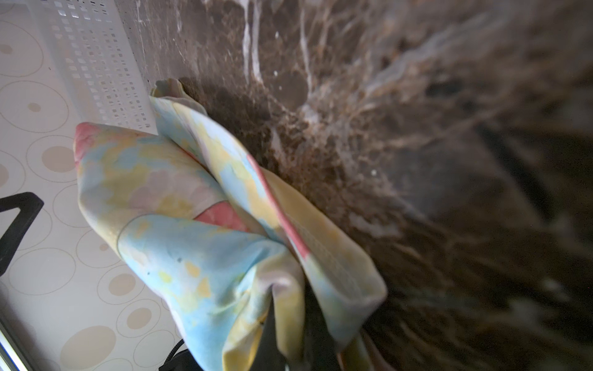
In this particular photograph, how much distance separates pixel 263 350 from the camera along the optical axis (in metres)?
0.062

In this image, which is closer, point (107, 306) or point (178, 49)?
point (178, 49)

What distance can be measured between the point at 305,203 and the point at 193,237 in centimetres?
5.5

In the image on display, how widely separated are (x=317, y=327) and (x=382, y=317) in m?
0.021

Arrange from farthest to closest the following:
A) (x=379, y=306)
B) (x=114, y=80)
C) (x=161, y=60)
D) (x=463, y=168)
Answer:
(x=114, y=80) → (x=161, y=60) → (x=379, y=306) → (x=463, y=168)

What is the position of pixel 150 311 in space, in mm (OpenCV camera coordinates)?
(-433, 355, 622)

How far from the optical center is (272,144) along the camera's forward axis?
8.8cm

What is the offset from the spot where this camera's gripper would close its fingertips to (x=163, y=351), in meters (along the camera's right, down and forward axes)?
(-0.413, 0.439, 0.556)

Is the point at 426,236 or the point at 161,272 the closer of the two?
the point at 426,236

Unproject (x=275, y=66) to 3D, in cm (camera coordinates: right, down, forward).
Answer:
(-0.6, -3.7, 7.0)

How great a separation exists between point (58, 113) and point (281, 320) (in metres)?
0.717

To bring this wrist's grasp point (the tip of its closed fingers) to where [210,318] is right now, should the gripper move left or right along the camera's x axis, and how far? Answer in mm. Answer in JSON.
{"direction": "left", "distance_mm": 38}

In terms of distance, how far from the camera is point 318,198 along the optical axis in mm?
73

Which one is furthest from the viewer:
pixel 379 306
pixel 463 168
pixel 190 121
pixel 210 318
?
pixel 190 121

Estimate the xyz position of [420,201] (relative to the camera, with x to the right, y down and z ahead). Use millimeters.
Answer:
(27, 3, 45)

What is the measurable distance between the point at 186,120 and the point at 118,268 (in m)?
0.667

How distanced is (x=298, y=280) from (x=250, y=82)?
76 mm

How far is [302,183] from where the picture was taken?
3.09 inches

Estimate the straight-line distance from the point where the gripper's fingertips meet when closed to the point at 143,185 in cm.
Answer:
10.4

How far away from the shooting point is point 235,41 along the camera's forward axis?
86 mm

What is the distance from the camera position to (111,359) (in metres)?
0.575

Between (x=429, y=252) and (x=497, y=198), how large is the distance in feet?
0.058

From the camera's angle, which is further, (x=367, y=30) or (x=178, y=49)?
(x=178, y=49)

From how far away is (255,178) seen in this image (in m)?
0.087

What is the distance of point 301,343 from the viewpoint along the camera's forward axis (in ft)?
0.225

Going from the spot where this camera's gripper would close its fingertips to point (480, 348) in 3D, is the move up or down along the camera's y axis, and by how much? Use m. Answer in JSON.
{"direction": "up", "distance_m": 0.018}

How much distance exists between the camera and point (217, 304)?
8.9 cm
